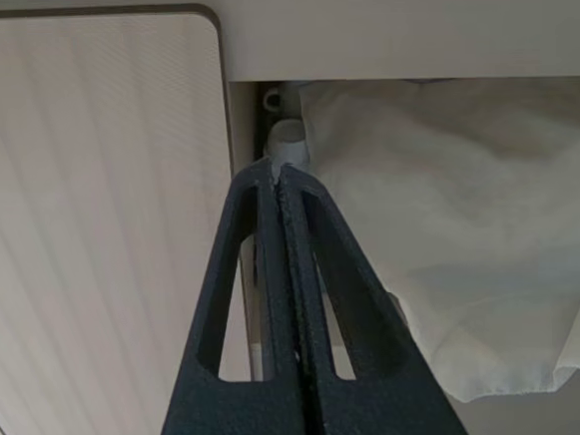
When you look at this picture and think about how far things are from the camera, which would you say is nearer, pixel [210, 200] or pixel [473, 413]? Answer in JSON.

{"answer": "pixel [210, 200]"}

depth of pixel [60, 274]
In cm, please. Answer in JSON.

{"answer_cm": 70.2}

how far is it pixel [30, 271] to pixel [210, 200]
In cm, please. Answer in JSON.

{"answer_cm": 24.3}

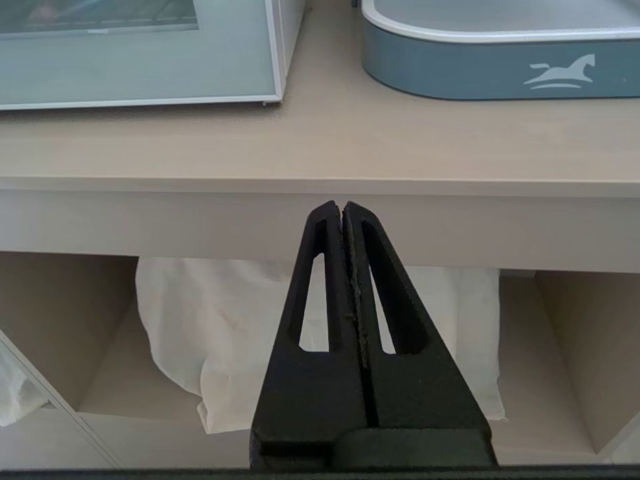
When you look at this picture and think about how far things are from the camera, which would you say is nearer, pixel [626, 202] or pixel [132, 312]? Answer in JSON.

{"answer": "pixel [626, 202]"}

depth of pixel [417, 199]
In cm, please. Answer in JSON.

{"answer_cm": 34.9}

how far is it pixel [132, 312] to pixel [417, 199]
In cm, please. Answer in JSON.

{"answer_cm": 70.3}

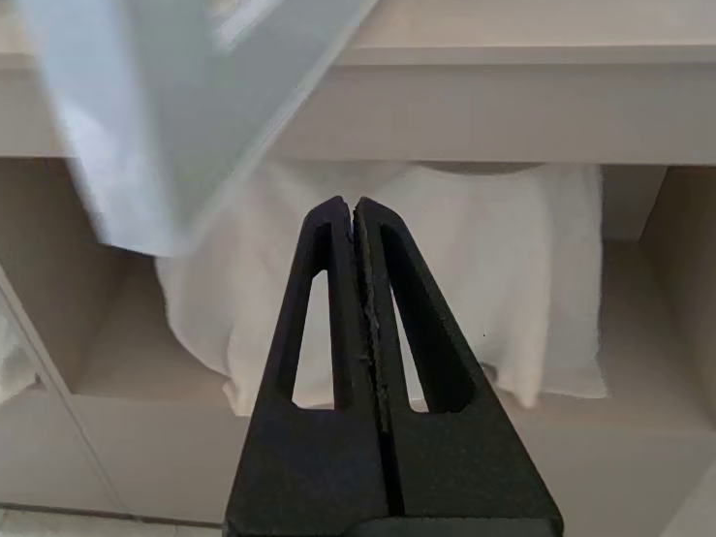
When you look at this picture and think about how far things are from the camera, which would you say is nearer, pixel [188, 15] or pixel [22, 268]? Answer in JSON.

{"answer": "pixel [188, 15]"}

depth of pixel [422, 124]
In cm, please. Answer in JSON.

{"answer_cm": 49.4}

how far is it pixel [22, 268] to pixel [620, 388]
In cm, please. Answer in JSON.

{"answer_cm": 74.6}

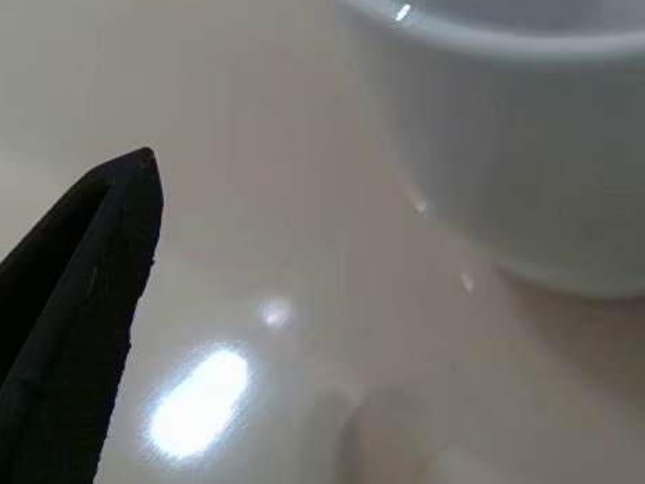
When you look at this picture and think about how far things are from the camera, which would you say is nearer, pixel [169, 461] or pixel [4, 104]? Answer in JSON.

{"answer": "pixel [169, 461]"}

depth of pixel [275, 239]
In cm, please. Answer in JSON.

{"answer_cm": 19.5}

how far is it pixel [4, 104] to pixel [169, 461]
In cm, please. Answer in JSON.

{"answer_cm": 11.6}

